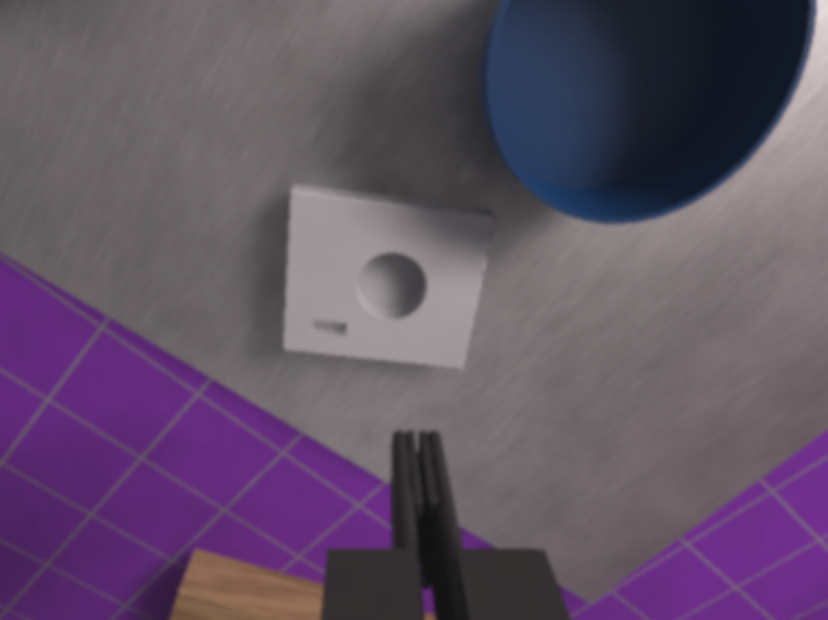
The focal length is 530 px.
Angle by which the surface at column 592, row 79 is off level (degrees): 0
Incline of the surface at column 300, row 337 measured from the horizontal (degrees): 1
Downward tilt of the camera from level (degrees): 68
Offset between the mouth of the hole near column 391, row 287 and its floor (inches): 0.4
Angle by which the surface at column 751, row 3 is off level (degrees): 83
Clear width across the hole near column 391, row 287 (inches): 1.0
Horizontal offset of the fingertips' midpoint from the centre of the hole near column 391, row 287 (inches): 0.4
